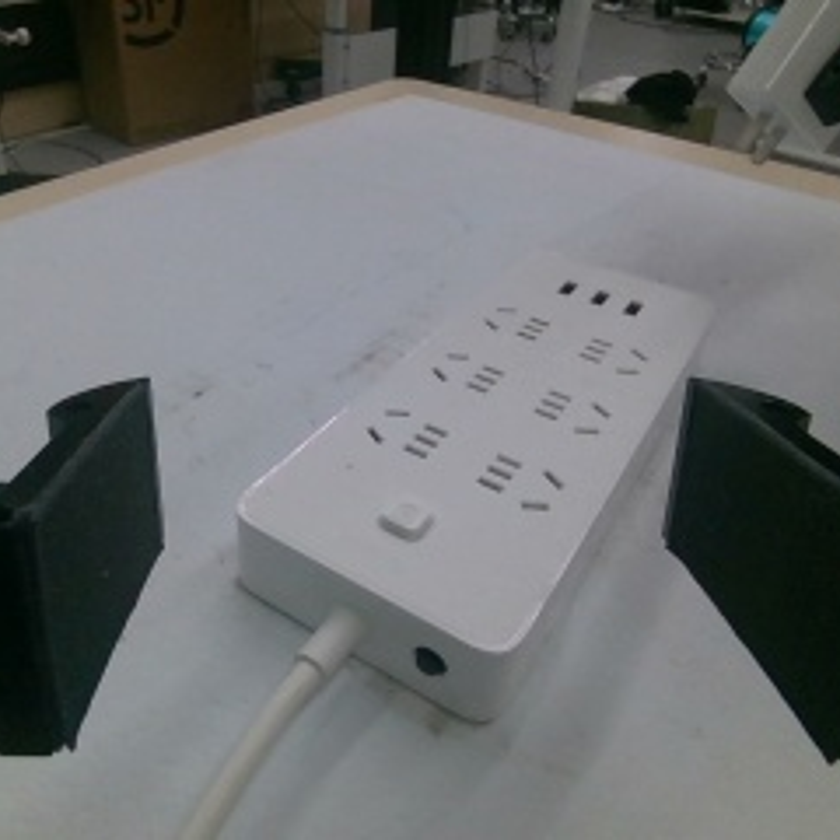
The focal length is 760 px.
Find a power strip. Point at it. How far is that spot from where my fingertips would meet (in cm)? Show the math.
Where the fingertips would meet: pixel (414, 433), depth ≈ 11.2 cm
Power strip: pixel (425, 519), depth ≈ 20.7 cm
Forward = object depth − fingertip depth = 20.7 − 11.2 = 9.5 cm
Right of the fingertips ≈ 1.1 cm
Down from the fingertips ≈ 2.5 cm
Distance = √(forward² + right² + down²) = √(9.5² + 1.1² + 2.5²) = 9.9 cm
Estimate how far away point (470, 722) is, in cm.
19.5
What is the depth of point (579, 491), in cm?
22.3
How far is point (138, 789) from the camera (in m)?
0.179
